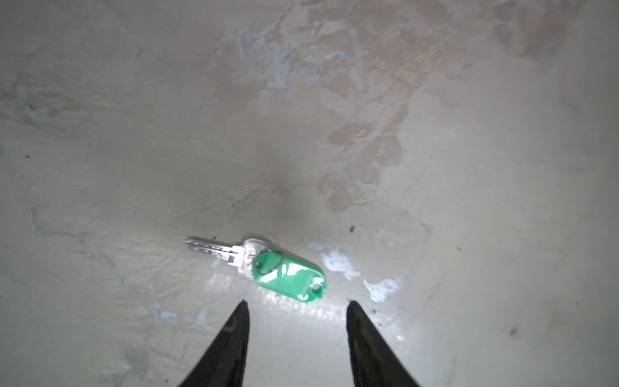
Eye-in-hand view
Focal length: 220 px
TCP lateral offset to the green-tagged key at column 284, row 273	0.006 m left.
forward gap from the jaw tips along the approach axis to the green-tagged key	0.035 m.
